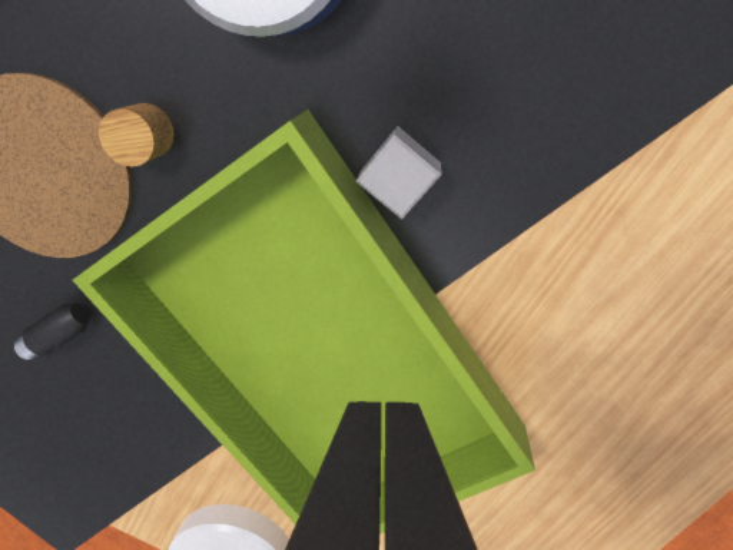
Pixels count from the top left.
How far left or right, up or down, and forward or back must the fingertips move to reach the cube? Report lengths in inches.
0.3 inches right; 0.7 inches up; 6.5 inches forward
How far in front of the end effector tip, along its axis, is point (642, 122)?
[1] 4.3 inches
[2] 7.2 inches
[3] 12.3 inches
[2]
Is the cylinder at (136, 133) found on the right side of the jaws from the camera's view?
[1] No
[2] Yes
[1]
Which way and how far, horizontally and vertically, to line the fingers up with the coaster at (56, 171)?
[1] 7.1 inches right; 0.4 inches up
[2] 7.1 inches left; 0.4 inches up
[2]
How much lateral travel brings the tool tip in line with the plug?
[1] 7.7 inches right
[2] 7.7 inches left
[2]
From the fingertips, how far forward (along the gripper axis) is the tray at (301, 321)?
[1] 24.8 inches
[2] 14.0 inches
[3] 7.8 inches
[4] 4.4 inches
[3]
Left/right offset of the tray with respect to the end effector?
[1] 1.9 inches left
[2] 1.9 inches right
[1]
